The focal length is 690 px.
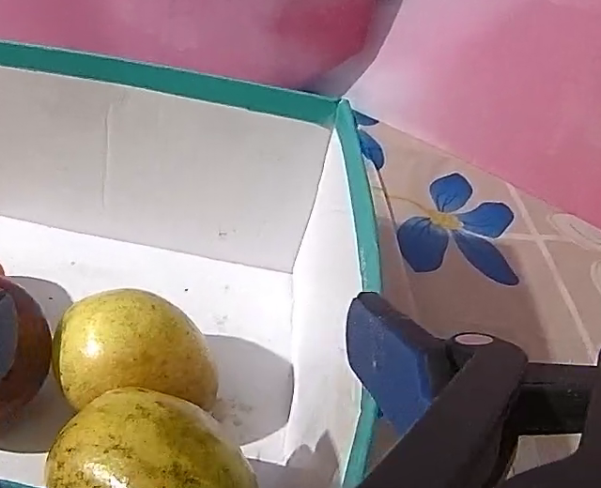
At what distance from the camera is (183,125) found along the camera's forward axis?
31.6 cm

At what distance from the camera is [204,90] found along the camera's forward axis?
304mm

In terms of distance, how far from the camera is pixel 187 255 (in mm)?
365

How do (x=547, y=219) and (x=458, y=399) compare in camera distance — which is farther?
(x=547, y=219)

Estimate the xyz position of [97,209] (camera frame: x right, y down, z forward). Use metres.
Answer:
(-0.104, -0.017, 0.350)

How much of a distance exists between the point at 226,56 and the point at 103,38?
85mm

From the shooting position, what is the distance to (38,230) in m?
0.355

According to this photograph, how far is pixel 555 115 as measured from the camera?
44.6cm

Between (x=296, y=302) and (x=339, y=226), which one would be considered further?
(x=296, y=302)

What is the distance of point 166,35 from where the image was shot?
449mm

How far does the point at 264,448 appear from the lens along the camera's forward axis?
28.9 cm

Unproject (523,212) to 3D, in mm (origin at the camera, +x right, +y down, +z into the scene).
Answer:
(152, -17, 459)

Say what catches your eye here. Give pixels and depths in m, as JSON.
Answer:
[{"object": "spotted green mango", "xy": [151, 451], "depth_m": 0.177}, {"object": "teal box", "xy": [362, 254], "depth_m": 0.243}]

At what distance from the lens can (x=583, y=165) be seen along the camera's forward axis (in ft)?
1.472

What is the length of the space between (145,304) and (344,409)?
90 millimetres

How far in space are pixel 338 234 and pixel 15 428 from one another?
0.506 ft

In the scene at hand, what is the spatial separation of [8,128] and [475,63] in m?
0.305

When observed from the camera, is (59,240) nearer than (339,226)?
No
